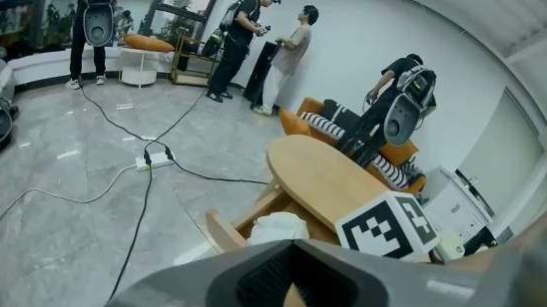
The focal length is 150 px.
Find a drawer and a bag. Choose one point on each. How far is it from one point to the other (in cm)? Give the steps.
Drawer: pixel (227, 230), depth ≈ 23.7 cm
Bag: pixel (277, 228), depth ≈ 25.4 cm
Gap in the image plane ≈ 8.7 cm
Depth gap = 25.4 - 23.7 = 1.7 cm
Straight-line distance = √(gap in the image plane² + depth gap²) = √(8.7² + 1.7²) = 8.9 cm
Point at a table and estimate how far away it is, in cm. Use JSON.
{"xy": [333, 179], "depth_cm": 45.1}
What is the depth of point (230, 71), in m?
1.725
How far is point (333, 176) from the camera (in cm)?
46.8
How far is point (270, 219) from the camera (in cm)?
26.8
